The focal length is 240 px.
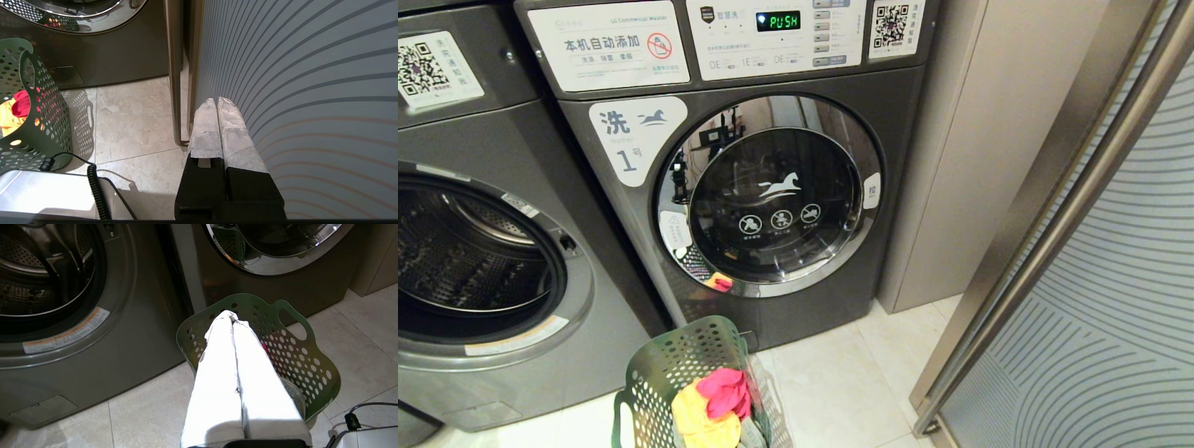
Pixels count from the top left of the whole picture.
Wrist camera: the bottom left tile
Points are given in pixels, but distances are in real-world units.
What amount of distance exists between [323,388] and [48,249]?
42.20 inches

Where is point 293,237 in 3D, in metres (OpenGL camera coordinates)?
(0.266, 0.277, -0.644)

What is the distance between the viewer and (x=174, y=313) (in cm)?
73.7

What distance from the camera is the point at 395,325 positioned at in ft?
2.814

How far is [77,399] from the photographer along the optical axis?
0.799 m

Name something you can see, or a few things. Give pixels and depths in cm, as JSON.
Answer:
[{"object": "basket", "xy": [304, 355], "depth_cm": 57.0}]

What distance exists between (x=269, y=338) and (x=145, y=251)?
410 mm

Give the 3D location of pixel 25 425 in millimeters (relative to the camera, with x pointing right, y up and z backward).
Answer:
(-578, -297, -804)

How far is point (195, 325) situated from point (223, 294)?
0.136 metres

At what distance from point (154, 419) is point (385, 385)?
0.772 metres

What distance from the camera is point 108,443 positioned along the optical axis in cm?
77.3

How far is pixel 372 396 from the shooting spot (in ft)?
2.359

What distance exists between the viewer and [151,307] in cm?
67.0

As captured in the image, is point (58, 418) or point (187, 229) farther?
point (58, 418)

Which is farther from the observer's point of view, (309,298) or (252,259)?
(309,298)

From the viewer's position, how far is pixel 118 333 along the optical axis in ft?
2.229

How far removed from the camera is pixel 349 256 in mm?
770
